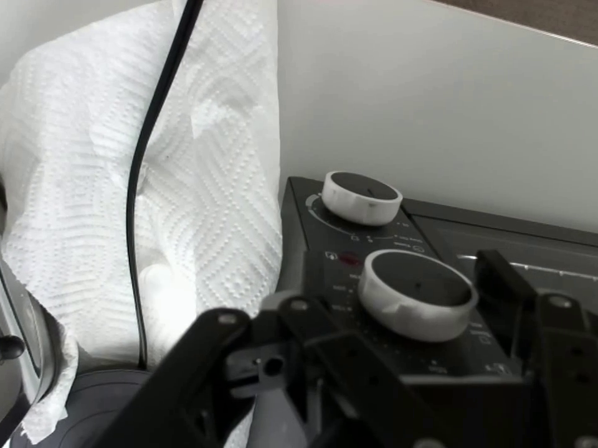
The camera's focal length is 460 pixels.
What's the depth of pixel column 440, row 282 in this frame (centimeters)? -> Pixel column 440, row 282 sits about 16.5 centimeters away.
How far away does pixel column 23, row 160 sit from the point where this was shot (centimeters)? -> I'd estimate 24.7 centimeters.
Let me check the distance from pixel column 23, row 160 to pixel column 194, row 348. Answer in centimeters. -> Close to 19.6 centimeters.
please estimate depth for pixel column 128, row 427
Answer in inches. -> Approximately 3.3 inches.
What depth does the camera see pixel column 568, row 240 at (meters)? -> Looks like 0.306 meters.
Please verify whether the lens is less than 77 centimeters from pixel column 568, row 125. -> Yes
